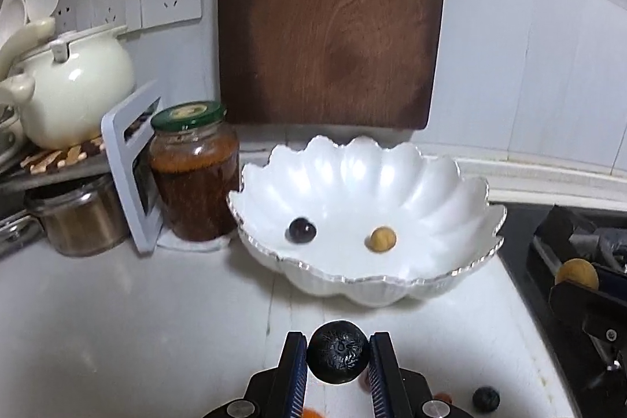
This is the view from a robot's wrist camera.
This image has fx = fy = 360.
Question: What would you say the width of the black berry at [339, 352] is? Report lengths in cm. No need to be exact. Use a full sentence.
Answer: The real width of the black berry at [339, 352] is roughly 2 centimetres.

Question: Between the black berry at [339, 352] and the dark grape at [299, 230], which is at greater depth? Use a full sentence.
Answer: Of the black berry at [339, 352] and the dark grape at [299, 230], the camera is farther from the dark grape.

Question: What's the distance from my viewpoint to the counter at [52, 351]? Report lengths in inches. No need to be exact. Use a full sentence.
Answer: Looking through the camera, the counter at [52, 351] is about 10 inches away.

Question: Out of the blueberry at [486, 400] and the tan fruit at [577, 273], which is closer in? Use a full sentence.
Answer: When the blueberry at [486, 400] and the tan fruit at [577, 273] are compared by distance to the camera, the closer is the tan fruit.

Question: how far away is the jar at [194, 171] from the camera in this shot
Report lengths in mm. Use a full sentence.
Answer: From the lens, the jar at [194, 171] is about 329 millimetres away.

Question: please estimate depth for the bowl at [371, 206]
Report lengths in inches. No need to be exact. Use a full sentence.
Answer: From the lens, the bowl at [371, 206] is about 18 inches away.

